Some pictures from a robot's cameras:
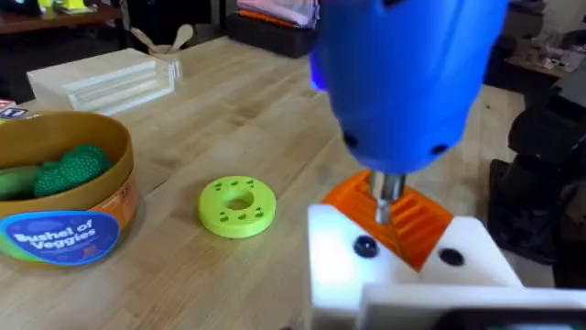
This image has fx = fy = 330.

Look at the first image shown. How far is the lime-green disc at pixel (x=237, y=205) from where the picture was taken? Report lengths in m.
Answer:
0.393
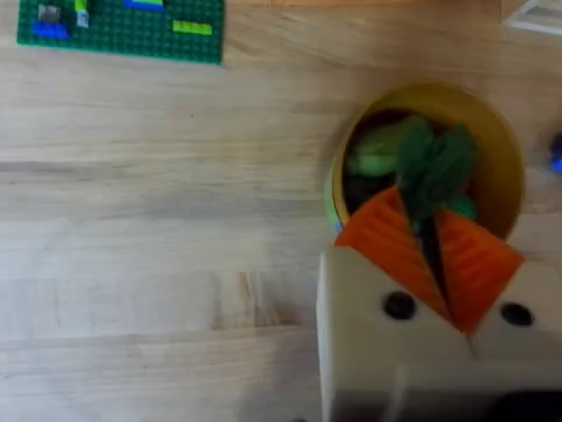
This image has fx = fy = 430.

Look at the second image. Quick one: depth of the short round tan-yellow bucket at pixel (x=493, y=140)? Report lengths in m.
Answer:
0.319
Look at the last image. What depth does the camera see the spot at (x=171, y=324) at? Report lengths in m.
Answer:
0.354
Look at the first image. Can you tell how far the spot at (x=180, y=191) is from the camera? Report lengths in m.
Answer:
0.414
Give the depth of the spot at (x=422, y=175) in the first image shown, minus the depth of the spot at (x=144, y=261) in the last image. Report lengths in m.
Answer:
0.136
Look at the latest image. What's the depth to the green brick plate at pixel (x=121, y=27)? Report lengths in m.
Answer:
0.387
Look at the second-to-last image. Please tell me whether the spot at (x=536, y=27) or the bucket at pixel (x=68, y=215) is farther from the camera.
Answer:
spot at (x=536, y=27)
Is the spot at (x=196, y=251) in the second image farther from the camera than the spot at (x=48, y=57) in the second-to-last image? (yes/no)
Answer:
no
